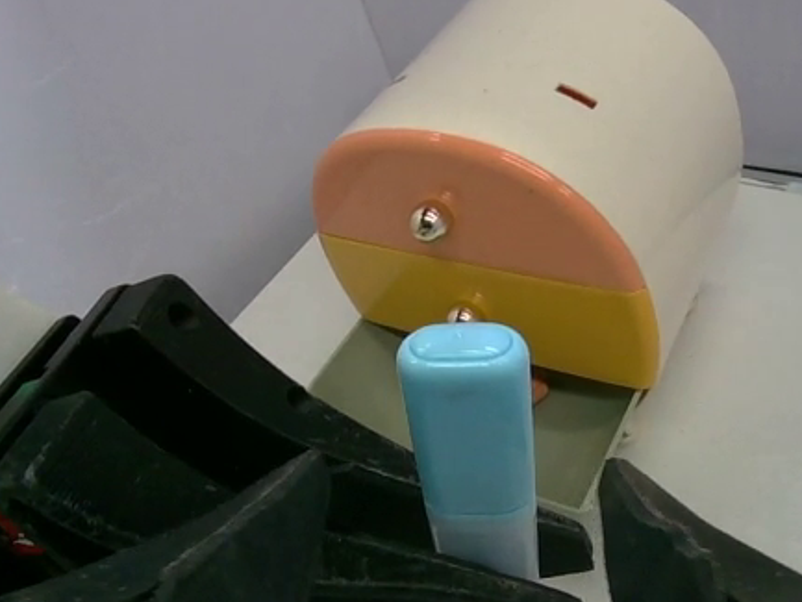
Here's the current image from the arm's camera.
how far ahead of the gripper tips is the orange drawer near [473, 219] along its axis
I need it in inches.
9.1
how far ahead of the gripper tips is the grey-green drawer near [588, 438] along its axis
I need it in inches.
8.4
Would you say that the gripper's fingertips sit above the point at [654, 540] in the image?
yes
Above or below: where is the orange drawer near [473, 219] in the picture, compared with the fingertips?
above
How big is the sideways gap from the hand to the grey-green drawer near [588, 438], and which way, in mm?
71 to the right
